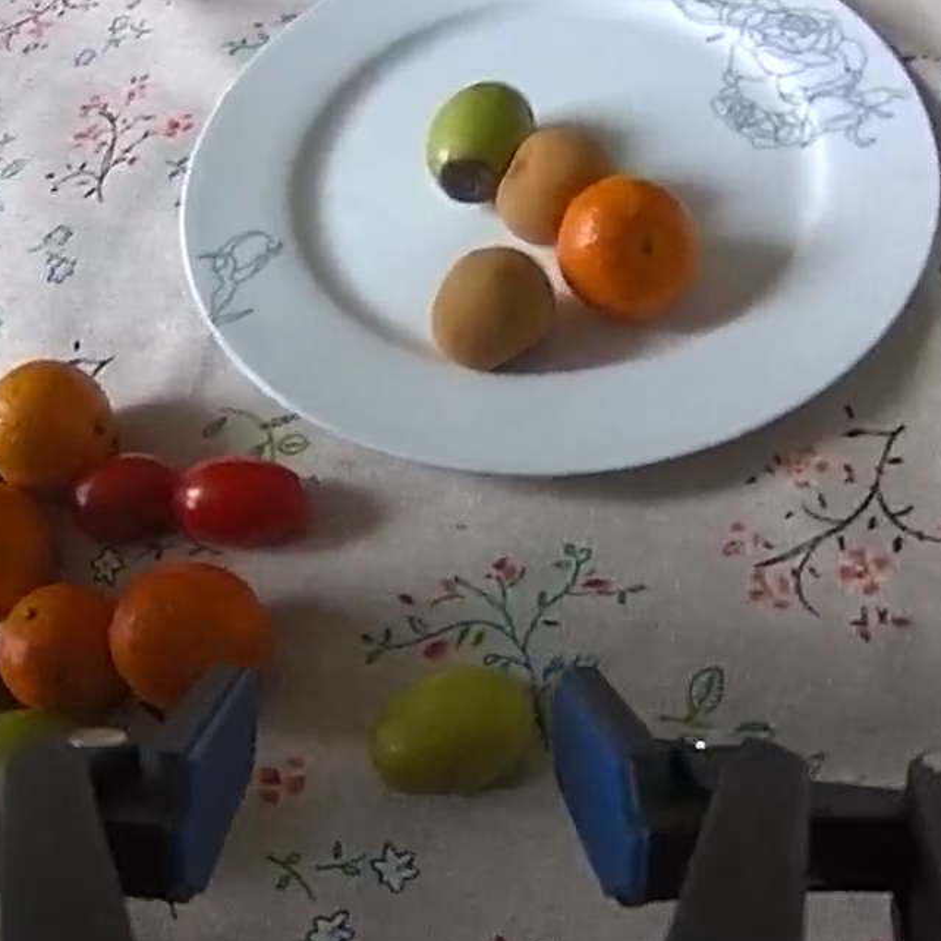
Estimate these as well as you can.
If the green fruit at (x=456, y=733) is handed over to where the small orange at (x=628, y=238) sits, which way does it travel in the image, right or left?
Right.
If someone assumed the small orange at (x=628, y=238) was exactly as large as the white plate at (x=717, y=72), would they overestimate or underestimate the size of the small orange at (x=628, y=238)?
Overestimate.
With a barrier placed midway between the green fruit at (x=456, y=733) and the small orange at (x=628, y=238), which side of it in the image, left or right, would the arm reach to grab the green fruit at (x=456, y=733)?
Left.
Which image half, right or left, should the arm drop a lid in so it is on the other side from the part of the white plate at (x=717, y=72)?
Left.
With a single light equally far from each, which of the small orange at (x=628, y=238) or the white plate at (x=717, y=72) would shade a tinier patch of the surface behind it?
The small orange.
